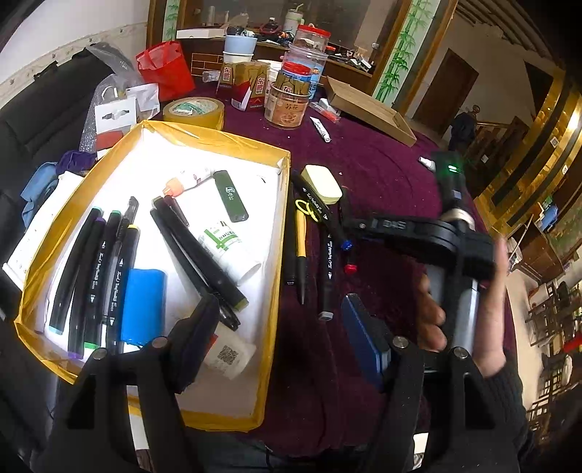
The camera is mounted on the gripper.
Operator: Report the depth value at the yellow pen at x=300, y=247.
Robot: In camera coordinates, the yellow pen at x=300, y=247 has a depth of 24.6 cm.
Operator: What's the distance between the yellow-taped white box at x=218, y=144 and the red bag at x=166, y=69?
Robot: The straight-line distance between the yellow-taped white box at x=218, y=144 and the red bag at x=166, y=69 is 85.7 cm.
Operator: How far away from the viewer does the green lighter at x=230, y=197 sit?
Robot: The green lighter at x=230, y=197 appears at a camera distance of 25.3 cm.
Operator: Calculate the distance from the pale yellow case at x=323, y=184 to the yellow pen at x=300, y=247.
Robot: The distance of the pale yellow case at x=323, y=184 from the yellow pen at x=300, y=247 is about 11.0 cm.
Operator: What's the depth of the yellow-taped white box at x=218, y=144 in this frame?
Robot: The depth of the yellow-taped white box at x=218, y=144 is 29.0 cm.
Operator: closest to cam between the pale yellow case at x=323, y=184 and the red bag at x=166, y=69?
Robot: In the depth comparison of the pale yellow case at x=323, y=184 and the red bag at x=166, y=69, the closer one is the pale yellow case.
